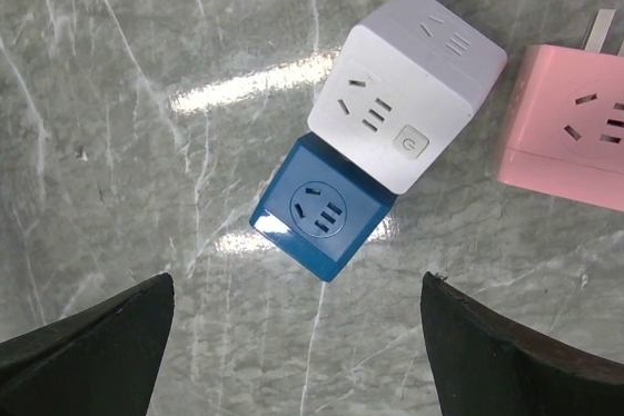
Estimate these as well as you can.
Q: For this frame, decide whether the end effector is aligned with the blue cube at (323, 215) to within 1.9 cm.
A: no
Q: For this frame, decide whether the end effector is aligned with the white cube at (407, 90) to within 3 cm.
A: no
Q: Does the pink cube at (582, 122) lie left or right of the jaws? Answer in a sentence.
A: Horizontally, the pink cube at (582, 122) is offset from the gripper to the right.
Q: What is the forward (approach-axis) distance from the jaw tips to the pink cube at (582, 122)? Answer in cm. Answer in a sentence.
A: Along the tool axis, the pink cube at (582, 122) sits beyond the tool tip by 6.6 cm.
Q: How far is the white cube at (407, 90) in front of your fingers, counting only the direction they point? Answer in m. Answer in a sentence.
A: The approach-axis offset between the TCP and the white cube at (407, 90) is 0.075 m.
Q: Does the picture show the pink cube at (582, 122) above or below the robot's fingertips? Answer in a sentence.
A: The pink cube at (582, 122) appears above the robot's fingertips in the picture.
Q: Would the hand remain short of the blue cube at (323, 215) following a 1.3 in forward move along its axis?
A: yes
